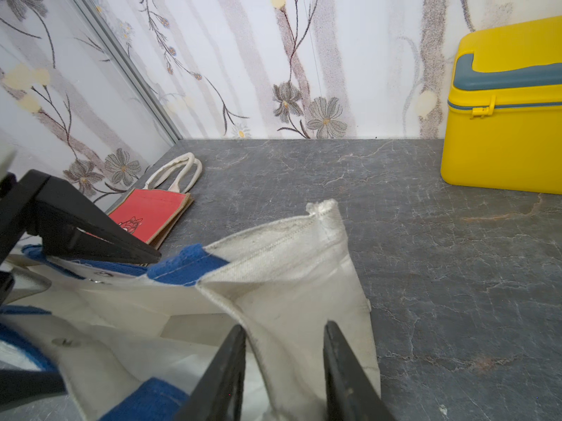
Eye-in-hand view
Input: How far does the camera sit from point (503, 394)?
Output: 22.0 centimeters
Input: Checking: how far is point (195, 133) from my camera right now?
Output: 84.0 centimeters
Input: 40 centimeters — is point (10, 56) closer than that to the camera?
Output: no
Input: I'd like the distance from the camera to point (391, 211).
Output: 38.0 centimeters
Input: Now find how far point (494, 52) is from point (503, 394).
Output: 34.7 centimeters
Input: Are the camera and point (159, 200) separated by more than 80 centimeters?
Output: no
